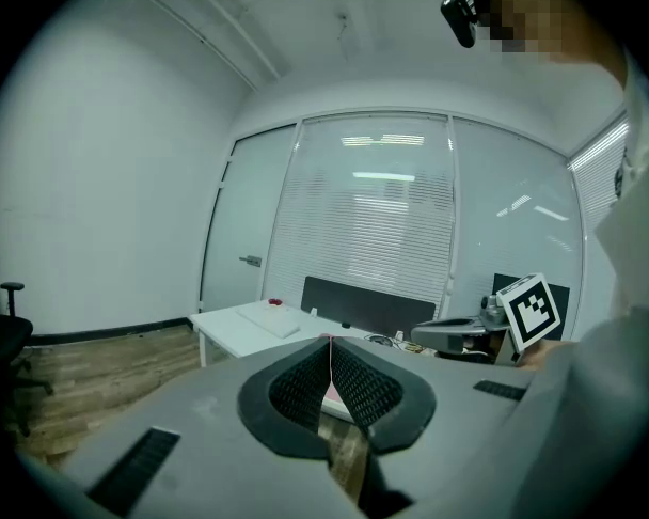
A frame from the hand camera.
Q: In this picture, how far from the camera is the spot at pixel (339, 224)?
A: 102.5 cm
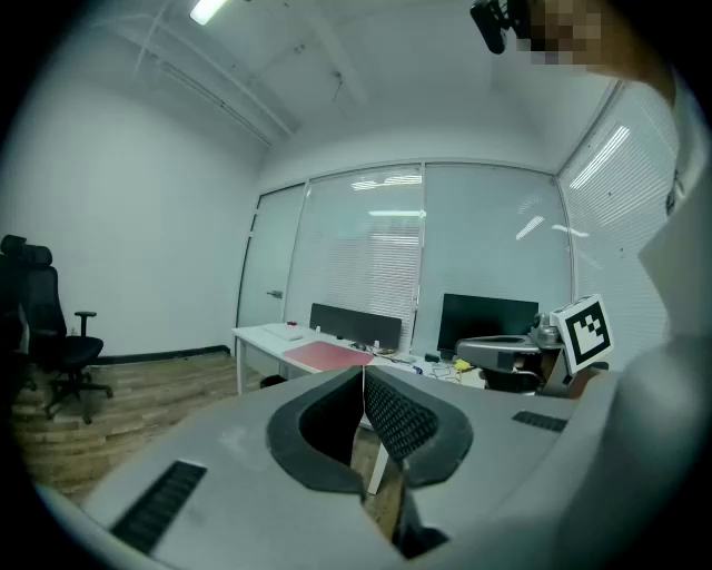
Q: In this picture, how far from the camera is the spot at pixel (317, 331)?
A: 139.3 cm
